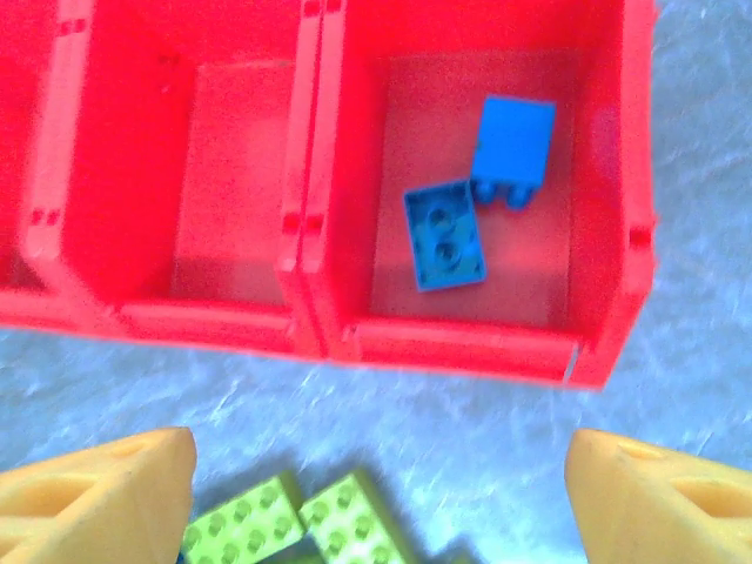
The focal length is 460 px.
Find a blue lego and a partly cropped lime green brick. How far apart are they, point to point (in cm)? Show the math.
Blue lego: at (448, 253), depth ≈ 21.9 cm
Partly cropped lime green brick: at (256, 523), depth ≈ 22.9 cm
Gap in the image plane ≈ 16.5 cm
Depth gap = 22.9 - 21.9 = 1.0 cm
Straight-line distance = √(gap in the image plane² + depth gap²) = √(16.5² + 1.0²) = 16.5 cm
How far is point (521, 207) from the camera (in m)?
0.23
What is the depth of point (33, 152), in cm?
30.1
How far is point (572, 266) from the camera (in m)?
0.22
